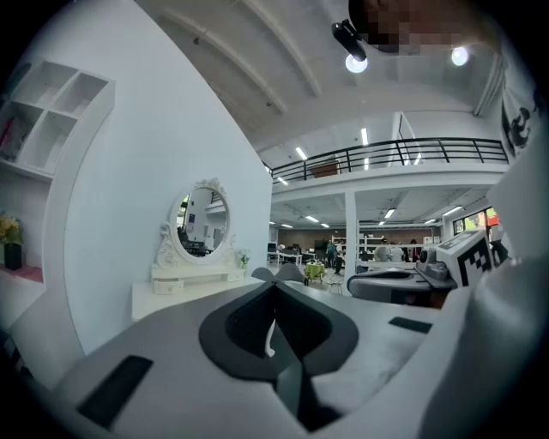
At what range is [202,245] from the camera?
3.249 ft

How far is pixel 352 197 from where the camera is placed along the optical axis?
2.64 metres

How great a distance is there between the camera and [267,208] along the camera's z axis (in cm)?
171.9

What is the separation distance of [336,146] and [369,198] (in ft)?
10.40

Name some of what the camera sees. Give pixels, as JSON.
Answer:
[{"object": "oval mirror", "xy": [202, 222]}]

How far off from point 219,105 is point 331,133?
465.5cm

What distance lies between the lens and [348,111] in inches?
125.09

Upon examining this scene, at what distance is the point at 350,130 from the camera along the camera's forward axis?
3.87 meters

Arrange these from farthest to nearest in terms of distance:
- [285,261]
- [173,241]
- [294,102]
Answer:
[285,261], [294,102], [173,241]

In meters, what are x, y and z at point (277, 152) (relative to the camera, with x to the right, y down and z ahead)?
(0.138, -3.052, 5.471)

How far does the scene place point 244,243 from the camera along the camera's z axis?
1.35 m

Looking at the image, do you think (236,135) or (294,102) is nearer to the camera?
(236,135)

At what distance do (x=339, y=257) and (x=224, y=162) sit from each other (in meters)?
5.25

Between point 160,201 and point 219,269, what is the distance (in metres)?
0.72

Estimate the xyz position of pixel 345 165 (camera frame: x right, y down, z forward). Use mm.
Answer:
(1918, -1482, 3114)

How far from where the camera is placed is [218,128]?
43.51 inches

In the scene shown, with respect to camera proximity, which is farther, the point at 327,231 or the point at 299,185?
the point at 327,231

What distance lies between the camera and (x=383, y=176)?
224.8cm
